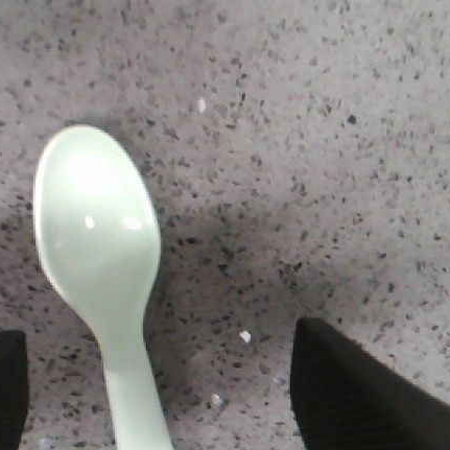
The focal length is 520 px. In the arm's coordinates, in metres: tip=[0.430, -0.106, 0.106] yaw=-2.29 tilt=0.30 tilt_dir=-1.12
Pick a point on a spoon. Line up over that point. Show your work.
Spoon: at (96, 223)
Spot straight below the gripper: (144, 327)
Gap right in the picture ≈ -0.014 m
Gap up in the picture ≈ 0.029 m
Picture right, in the arm's axes = (cos(yaw), sin(yaw)) = (cos(-2.29), sin(-2.29)) = (-0.659, -0.752)
Picture up, in the arm's axes = (-sin(yaw), cos(yaw)) = (0.752, -0.659)
Move = gap right × picture right + gap up × picture up = -0.014 × (-0.659, -0.752) + 0.029 × (0.752, -0.659) = (0.031, -0.009) m
Goal = tip + move = (0.430, -0.106) + (0.031, -0.009) = (0.461, -0.115) m
Length of the move = √(0.031² + (-0.009)²) = 0.032 m
Lined up before the move (within 0.02 m)? 0.032 ≥ 0.02, so no
